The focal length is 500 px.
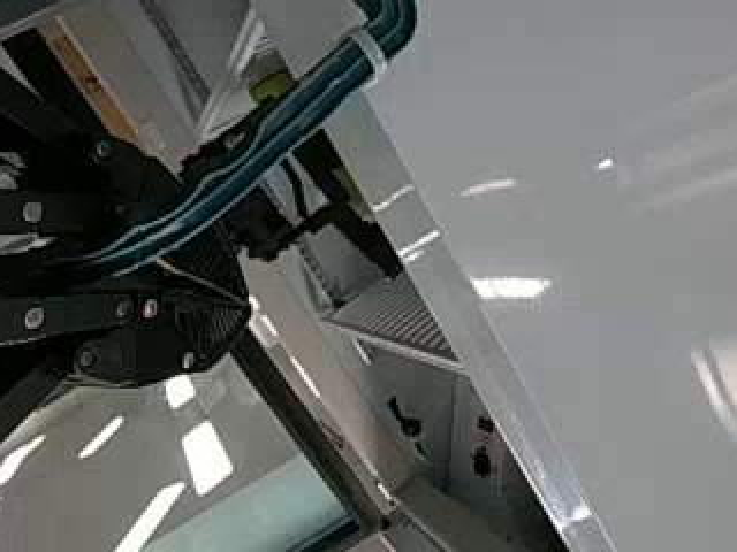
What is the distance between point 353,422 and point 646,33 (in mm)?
574

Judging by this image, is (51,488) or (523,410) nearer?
(523,410)

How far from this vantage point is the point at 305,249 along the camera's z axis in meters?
0.647

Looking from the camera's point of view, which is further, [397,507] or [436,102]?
[397,507]

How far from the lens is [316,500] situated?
692mm

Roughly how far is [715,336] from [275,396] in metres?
0.511

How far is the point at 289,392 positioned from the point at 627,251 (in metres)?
0.508

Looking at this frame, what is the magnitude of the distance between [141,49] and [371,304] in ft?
1.299

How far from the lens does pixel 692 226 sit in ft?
0.807

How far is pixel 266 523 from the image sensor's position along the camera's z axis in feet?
2.205

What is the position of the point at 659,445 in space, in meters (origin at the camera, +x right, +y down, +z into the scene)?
(0.143, 0.084, 0.234)

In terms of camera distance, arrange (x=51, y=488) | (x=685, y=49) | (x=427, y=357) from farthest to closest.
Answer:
(x=51, y=488) > (x=427, y=357) > (x=685, y=49)

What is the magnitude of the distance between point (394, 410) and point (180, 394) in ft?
0.915

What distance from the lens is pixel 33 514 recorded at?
57.8cm

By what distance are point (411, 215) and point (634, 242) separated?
11.9 centimetres

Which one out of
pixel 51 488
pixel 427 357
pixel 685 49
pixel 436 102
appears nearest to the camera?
pixel 436 102

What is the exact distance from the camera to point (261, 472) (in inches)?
26.27

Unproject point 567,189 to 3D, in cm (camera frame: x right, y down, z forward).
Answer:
(8.4, -3.6, 20.3)

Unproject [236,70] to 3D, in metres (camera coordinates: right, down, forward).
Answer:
(-0.098, -0.154, 0.379)

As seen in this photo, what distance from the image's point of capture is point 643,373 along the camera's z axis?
228 millimetres

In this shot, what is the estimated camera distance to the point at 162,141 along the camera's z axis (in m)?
0.594

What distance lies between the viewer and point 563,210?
0.663 ft
